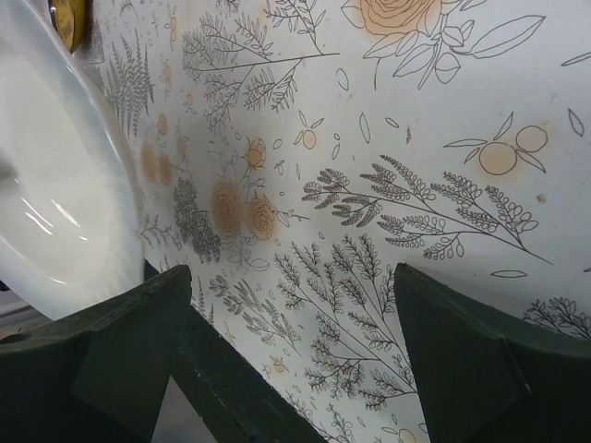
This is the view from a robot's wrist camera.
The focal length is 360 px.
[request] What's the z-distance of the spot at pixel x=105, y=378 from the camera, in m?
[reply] 0.083 m
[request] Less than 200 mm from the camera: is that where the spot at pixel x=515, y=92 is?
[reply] yes
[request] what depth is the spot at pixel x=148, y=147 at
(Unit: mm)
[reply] 346 mm
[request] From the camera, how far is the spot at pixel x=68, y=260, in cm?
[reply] 23.4 cm
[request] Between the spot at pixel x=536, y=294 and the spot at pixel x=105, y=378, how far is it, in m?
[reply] 0.126 m
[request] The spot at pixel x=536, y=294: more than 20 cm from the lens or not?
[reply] no
